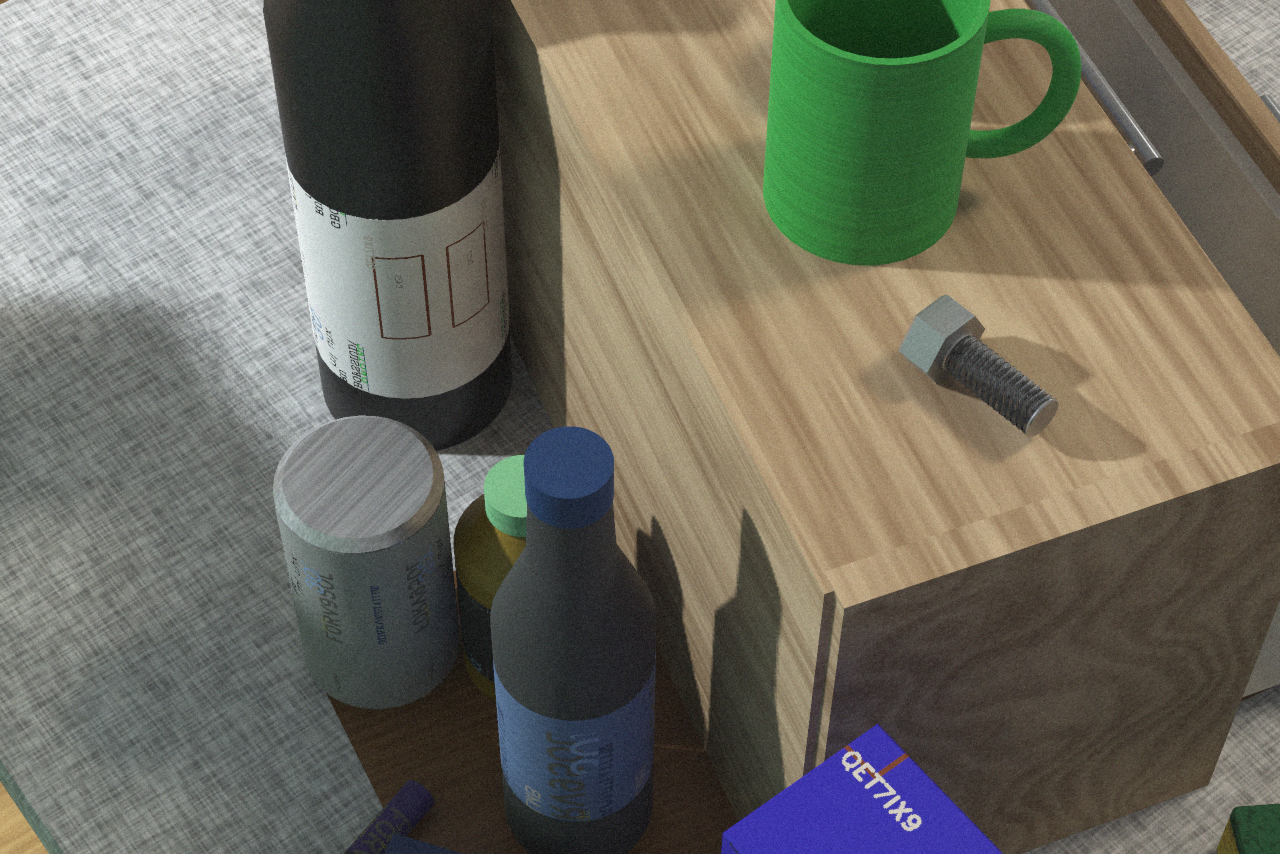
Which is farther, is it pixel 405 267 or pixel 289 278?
pixel 289 278

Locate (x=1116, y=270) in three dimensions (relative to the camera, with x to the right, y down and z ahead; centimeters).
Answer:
(16.8, -5.5, 85.6)

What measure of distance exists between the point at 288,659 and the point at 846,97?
1.243ft

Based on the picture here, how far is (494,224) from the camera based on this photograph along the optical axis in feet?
3.331

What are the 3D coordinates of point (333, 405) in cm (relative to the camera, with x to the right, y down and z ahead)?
(-13.9, -1.0, 109.7)

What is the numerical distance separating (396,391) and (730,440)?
27.3 cm

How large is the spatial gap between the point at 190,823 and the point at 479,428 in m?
0.227

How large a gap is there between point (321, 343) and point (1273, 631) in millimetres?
421

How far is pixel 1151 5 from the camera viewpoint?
1.133m

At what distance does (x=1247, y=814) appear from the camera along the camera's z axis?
37.29 inches

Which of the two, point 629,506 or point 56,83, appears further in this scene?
point 56,83

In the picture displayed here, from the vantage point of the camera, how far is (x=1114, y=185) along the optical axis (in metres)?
0.881

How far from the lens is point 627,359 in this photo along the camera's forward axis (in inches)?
36.63

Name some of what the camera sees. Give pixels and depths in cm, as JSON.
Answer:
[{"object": "bolt", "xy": [974, 365], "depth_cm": 80.6}, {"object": "can", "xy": [369, 560], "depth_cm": 92.2}]

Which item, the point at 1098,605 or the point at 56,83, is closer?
the point at 1098,605

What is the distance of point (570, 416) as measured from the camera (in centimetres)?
106.1

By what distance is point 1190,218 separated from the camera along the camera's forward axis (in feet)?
3.742

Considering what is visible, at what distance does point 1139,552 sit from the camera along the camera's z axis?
0.815m
